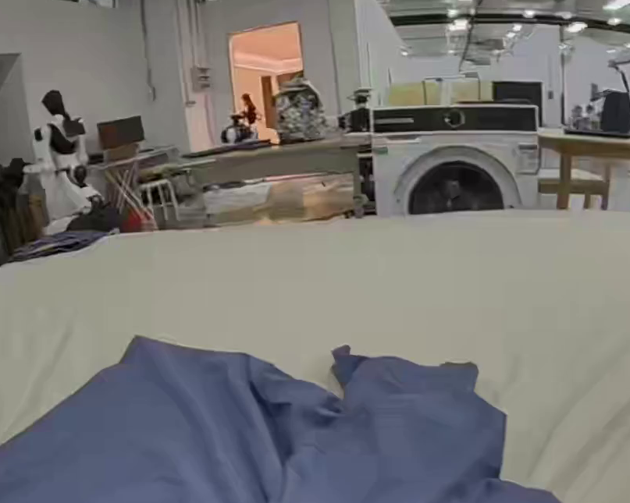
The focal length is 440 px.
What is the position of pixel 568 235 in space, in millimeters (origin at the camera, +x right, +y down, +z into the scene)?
(529, -52, 837)

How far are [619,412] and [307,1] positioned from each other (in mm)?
6896

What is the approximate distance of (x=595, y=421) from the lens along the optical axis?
0.317 m

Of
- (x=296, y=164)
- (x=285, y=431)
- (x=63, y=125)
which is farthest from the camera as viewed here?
(x=63, y=125)

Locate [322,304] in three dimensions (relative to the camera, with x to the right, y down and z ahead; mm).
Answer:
(11, 76, 635)

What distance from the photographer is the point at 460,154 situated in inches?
58.83

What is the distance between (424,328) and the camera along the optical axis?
0.531 m

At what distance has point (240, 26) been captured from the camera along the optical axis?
6.358 metres

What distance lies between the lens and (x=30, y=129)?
14.752 feet

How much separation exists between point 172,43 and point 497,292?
659.8cm

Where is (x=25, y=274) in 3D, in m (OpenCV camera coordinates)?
(-0.774, 0.030, 1.036)

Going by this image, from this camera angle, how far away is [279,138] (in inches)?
75.42

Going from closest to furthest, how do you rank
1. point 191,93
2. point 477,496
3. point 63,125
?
point 477,496 → point 63,125 → point 191,93

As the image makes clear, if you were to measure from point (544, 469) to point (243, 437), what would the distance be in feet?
0.862

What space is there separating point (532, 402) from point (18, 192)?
543.1cm

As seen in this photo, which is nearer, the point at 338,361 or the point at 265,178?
the point at 338,361

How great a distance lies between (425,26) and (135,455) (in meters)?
8.963

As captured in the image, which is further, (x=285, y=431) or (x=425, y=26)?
(x=425, y=26)

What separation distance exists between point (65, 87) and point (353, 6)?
4.023 m

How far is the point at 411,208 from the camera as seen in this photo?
5.344ft

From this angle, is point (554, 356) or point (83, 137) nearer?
point (554, 356)

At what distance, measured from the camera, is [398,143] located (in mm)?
1539

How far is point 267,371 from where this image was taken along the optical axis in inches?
18.44
